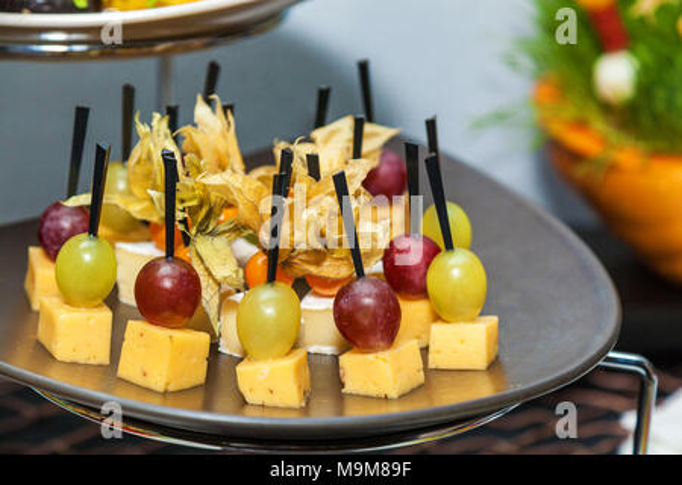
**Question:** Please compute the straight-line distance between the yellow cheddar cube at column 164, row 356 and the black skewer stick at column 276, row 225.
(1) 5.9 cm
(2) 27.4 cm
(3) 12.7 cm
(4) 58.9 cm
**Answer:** (1)

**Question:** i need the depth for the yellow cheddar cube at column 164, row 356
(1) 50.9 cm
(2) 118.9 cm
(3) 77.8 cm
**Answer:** (1)

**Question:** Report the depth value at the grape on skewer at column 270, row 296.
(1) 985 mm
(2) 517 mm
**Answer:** (2)

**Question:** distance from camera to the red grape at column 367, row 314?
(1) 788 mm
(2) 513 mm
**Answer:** (2)

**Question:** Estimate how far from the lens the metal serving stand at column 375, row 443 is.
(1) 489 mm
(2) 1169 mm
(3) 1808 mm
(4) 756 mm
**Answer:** (1)

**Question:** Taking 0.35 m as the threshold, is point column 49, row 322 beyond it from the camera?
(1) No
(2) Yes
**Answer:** (2)

